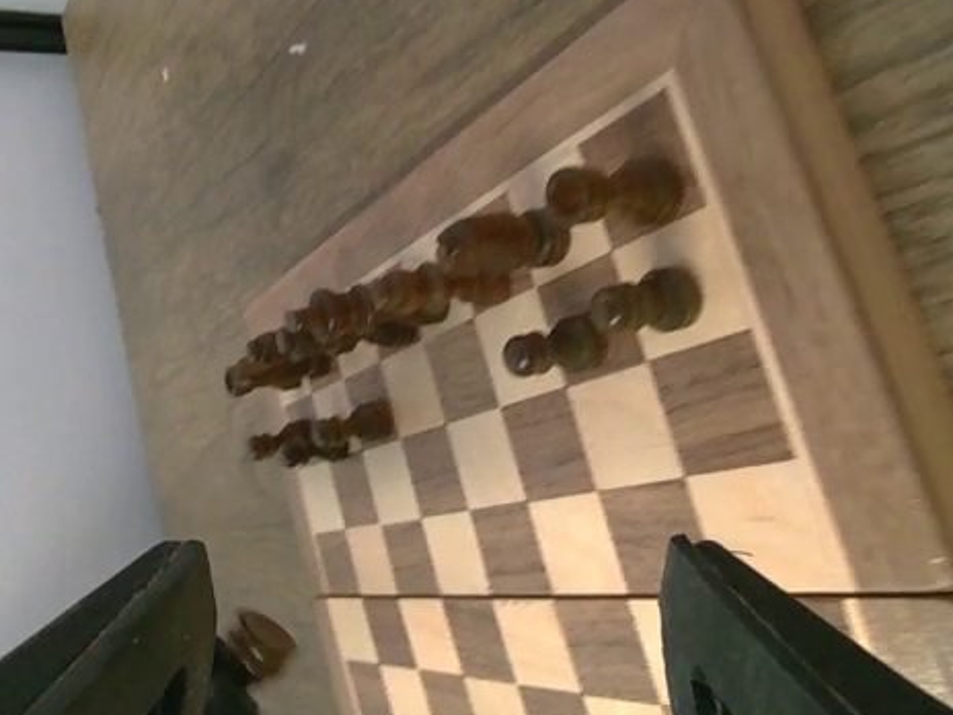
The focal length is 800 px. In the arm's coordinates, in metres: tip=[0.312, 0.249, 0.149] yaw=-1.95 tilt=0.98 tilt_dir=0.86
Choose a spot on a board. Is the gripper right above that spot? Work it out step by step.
Board: at (785, 430)
Spot straight below the gripper: (888, 426)
Offset right in the picture ≈ -0.021 m
Offset up in the picture ≈ -0.006 m
Picture right, in the arm's axes = (cos(yaw), sin(yaw)) = (cos(-1.95), sin(-1.95)) = (-0.370, -0.929)
Picture up, in the arm's axes = (-sin(yaw), cos(yaw)) = (0.929, -0.370)
Move = offset right · picture right + offset up · picture up = -0.021 · (-0.370, -0.929) + (-0.006) · (0.929, -0.370) = (0.002, 0.022) m
New position = tip + move = (0.312, 0.249) + (0.002, 0.022) = (0.314, 0.271) m
Length of the move = √(0.002² + 0.022²) = 0.022 m
Lined up (within 0.02 m)? 0.022 ≥ 0.02, so no
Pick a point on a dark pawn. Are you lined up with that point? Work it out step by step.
Dark pawn: at (662, 303)
Spot straight below the gripper: (888, 426)
Offset right in the picture ≈ -0.046 m
Offset up in the picture ≈ 0.019 m
Picture right, in the arm's axes = (cos(yaw), sin(yaw)) = (cos(-1.95), sin(-1.95)) = (-0.370, -0.929)
Picture up, in the arm's axes = (-sin(yaw), cos(yaw)) = (0.929, -0.370)
Move = offset right · picture right + offset up · picture up = -0.046 · (-0.370, -0.929) + 0.019 · (0.929, -0.370) = (0.035, 0.036) m
New position = tip + move = (0.312, 0.249) + (0.035, 0.036) = (0.347, 0.285) m
Length of the move = √(0.035² + 0.036²) = 0.050 m
Lined up (within 0.02 m)? 0.050 ≥ 0.02, so no
